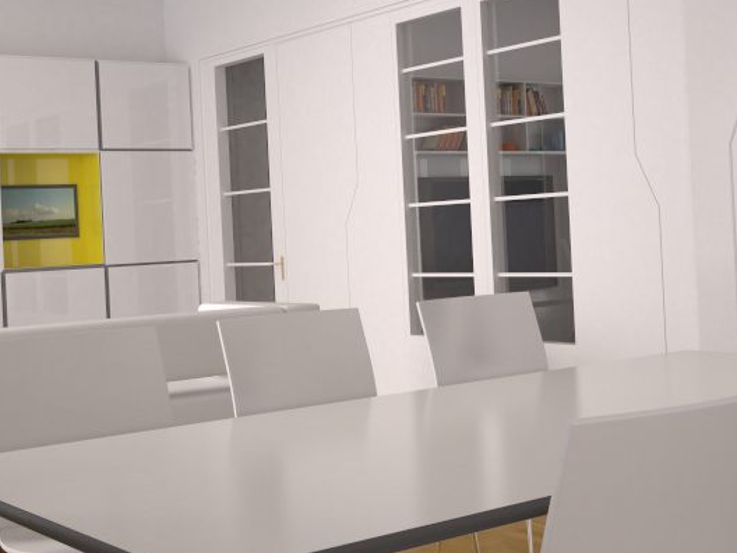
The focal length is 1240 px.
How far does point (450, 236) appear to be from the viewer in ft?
23.1

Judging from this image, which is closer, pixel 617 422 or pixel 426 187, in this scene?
pixel 617 422

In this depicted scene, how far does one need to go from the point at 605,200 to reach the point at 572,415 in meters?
3.38

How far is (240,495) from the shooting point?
2.10 m

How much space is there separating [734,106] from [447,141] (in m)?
2.17

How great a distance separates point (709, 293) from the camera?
530 cm

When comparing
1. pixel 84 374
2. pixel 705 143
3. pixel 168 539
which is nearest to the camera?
pixel 168 539

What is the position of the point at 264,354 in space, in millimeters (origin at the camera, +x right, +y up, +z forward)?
(-292, -217, 3518)

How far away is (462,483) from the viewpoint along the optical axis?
6.83ft

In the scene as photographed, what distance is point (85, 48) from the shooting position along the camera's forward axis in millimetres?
9246

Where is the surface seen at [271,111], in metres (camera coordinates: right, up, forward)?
(-0.66, 1.13, 8.41)

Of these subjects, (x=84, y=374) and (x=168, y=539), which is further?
(x=84, y=374)

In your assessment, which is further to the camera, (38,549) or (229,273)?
(229,273)

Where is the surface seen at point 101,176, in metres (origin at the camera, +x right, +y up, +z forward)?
(-1.91, 0.72, 8.93)

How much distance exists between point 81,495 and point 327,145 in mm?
5858

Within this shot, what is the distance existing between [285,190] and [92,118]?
5.24 ft

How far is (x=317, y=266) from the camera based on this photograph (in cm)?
807

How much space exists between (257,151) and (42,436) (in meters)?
6.52

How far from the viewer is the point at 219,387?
5.33 m

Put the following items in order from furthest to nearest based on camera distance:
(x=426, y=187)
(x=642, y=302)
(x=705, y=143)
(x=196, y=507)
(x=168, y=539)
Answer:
(x=426, y=187) → (x=642, y=302) → (x=705, y=143) → (x=196, y=507) → (x=168, y=539)

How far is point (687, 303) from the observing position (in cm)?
561

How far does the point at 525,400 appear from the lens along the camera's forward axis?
3029 mm

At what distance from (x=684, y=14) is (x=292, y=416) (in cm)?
318
